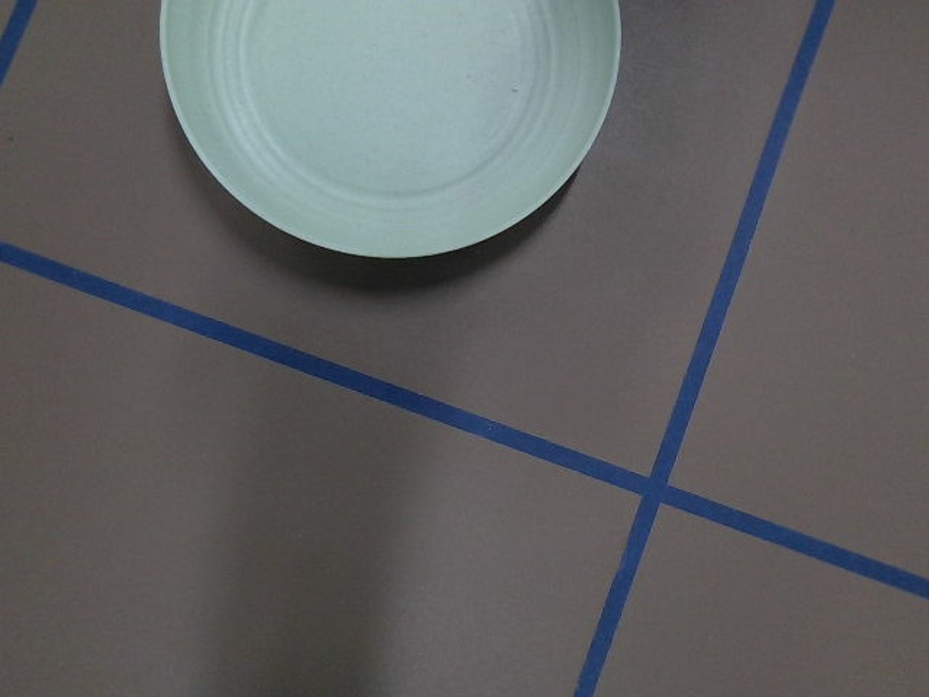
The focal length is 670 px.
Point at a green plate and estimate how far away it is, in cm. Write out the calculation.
Location: (379, 127)
Edges: (183, 128), (598, 128)
Size in the image = 598 - 183 = 415 px
Actual size: about 20.3 cm
Depth = focal length * actual size / size in the image = 670 * 20.3 / 415 = 32.8 cm
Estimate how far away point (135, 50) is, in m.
0.357
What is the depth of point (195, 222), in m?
0.355
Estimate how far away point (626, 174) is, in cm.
36.4
